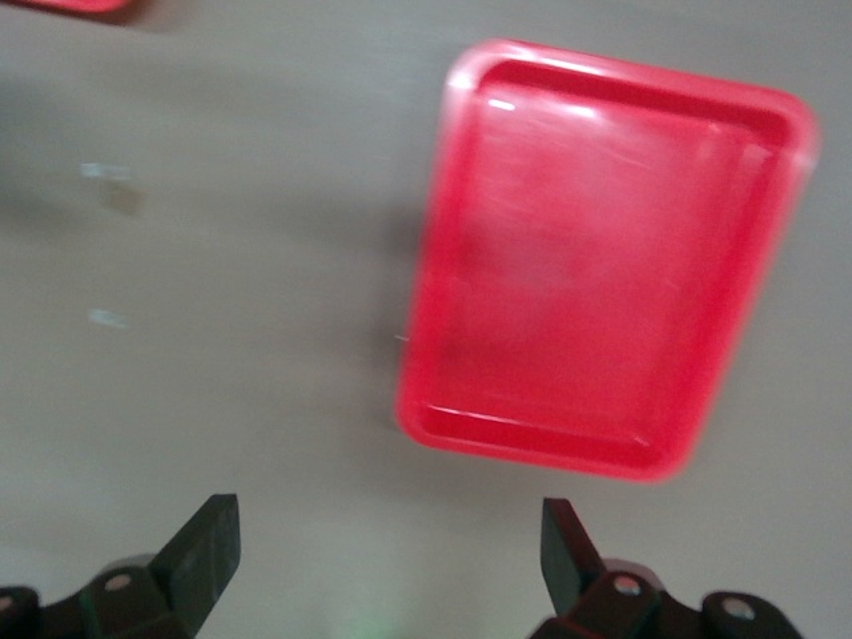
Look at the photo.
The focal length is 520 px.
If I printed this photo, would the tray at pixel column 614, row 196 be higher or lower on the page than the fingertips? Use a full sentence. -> In the photo, the tray at pixel column 614, row 196 appears higher than the fingertips.
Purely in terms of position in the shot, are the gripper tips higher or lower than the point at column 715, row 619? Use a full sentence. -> The gripper tips are higher in the shot.
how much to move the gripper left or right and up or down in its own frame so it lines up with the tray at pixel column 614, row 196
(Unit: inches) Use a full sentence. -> To center the tray at pixel column 614, row 196 on the tool axis, the gripper moves 6.4in right and 5.1in up.
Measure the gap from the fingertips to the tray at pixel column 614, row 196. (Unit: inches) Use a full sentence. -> Measured from the fingertips, the tray at pixel column 614, row 196 is 13.2in away.
